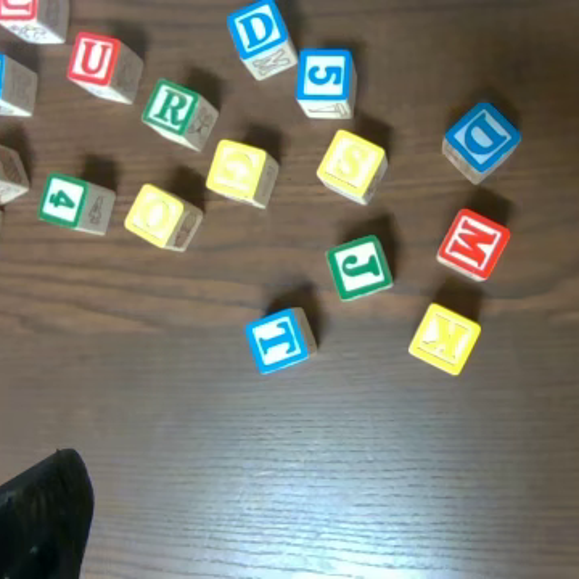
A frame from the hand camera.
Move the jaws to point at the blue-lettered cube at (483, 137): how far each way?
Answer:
Right by 78 millimetres, up by 28 millimetres.
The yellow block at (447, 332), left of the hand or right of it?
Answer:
Right.
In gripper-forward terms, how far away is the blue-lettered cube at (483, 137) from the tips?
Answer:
~219 millimetres.
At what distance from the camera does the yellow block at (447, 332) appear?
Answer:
~283 millimetres.
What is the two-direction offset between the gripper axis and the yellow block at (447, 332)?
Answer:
Right by 59 millimetres, down by 68 millimetres.
